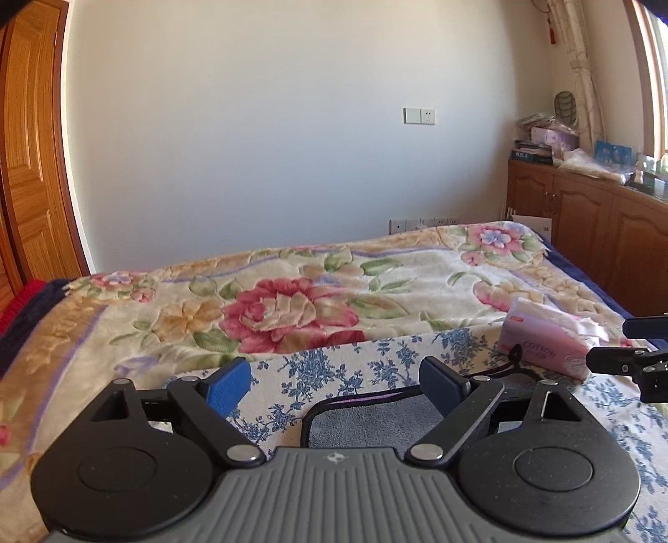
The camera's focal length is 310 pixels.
Estimate the distance from the camera to the spot at (123, 326). Round it. Reply in plain English. Answer: From where the picture was taken, the spot at (123, 326) is about 2 ft away.
Give an estimate of the distance between the spot at (476, 174) and the spot at (449, 207). Round it. Reply in plain English. Answer: The 3D distance between the spot at (476, 174) and the spot at (449, 207) comes to 1 ft.
What distance separates the spot at (456, 190) from the camera? Round it. Reply in plain English. Answer: By my estimate, the spot at (456, 190) is 5 ft from the camera.
